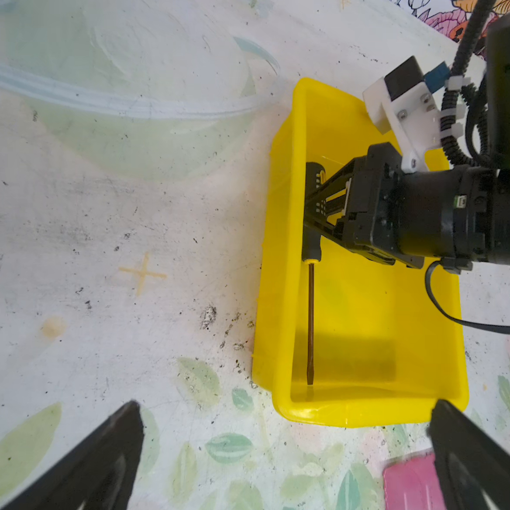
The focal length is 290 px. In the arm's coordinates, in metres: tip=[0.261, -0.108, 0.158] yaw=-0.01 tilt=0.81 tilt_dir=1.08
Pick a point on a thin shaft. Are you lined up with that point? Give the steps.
Thin shaft: at (308, 264)
Where the gripper would land if it went straight down: (209, 368)
Error right in the image: about 0.086 m
Error up in the image: about 0.082 m
Image right, in the arm's axes = (cos(yaw), sin(yaw)) = (cos(-0.01), sin(-0.01)) = (1.000, -0.010)
Image up, in the arm's axes = (-sin(yaw), cos(yaw)) = (0.010, 1.000)
Move = error right * image right + error up * image up = 0.086 * (1.000, -0.010) + 0.082 * (0.010, 1.000) = (0.087, 0.081) m
Target = tip + move = (0.261, -0.108) + (0.087, 0.081) = (0.348, -0.027) m
Length of the move = sqrt(0.087^2 + 0.081^2) = 0.119 m
Lined up (within 0.02 m)? 0.119 >= 0.02, so no
